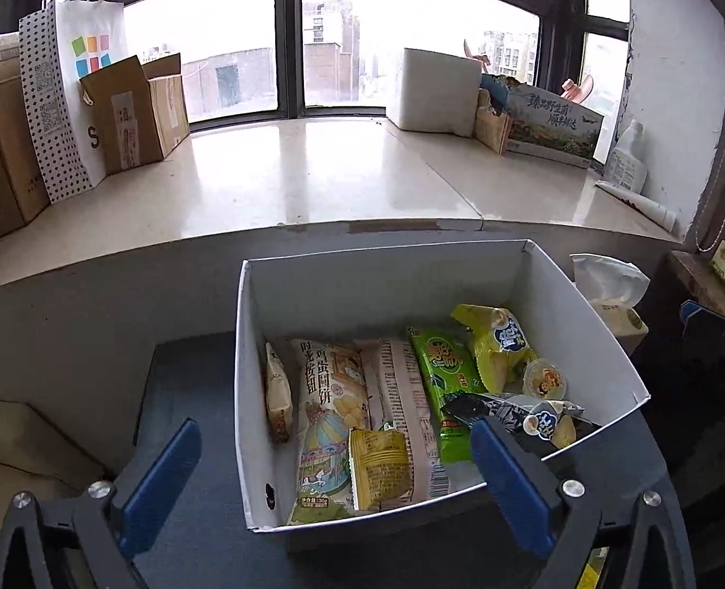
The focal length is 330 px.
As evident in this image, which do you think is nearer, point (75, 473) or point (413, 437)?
point (413, 437)

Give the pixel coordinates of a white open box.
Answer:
(248, 381)

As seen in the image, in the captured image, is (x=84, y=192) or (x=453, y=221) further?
(x=84, y=192)

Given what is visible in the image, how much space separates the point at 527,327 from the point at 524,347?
5.8 cm

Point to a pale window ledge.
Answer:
(318, 180)

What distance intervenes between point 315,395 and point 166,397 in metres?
0.168

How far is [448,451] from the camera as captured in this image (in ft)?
0.774

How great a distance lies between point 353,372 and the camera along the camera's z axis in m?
0.291

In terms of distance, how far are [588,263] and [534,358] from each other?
0.120 meters

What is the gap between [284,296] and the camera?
28.7 cm

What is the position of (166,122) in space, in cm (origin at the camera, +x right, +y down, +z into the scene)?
(-36.0, -34.1, 47.9)

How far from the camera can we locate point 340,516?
0.185 m

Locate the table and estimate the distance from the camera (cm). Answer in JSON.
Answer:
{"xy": [183, 381], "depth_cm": 29.9}

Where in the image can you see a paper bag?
(73, 94)

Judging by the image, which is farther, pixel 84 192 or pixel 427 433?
pixel 84 192

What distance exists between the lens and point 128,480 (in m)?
0.060

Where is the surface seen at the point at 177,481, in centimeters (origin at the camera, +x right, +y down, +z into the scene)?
(-5.7, 5.8, 7.8)

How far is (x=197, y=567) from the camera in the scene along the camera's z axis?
16.3cm

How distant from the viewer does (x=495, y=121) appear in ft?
1.738

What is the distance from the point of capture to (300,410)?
0.261 meters

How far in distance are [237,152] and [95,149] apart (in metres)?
0.287
